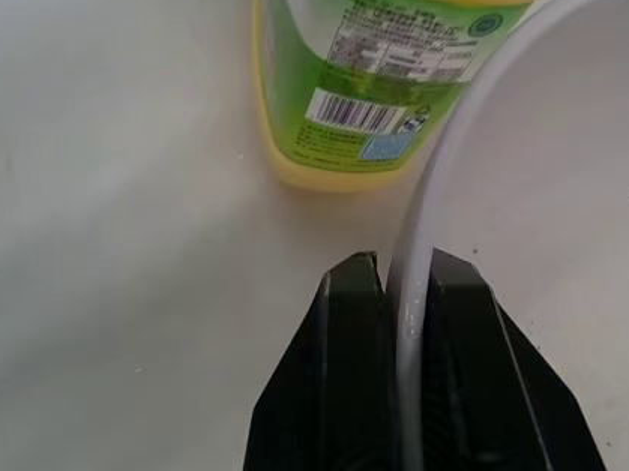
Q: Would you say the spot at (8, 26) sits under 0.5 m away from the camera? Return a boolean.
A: True
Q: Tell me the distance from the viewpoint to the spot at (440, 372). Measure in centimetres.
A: 6.7 cm.
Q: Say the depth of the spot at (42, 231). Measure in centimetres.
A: Its depth is about 22.1 cm.
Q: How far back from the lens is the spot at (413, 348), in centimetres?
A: 7.2 cm, roughly.
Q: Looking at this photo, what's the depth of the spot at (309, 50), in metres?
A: Looks like 0.158 m.
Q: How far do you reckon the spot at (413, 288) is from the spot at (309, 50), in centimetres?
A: Roughly 10.3 cm.
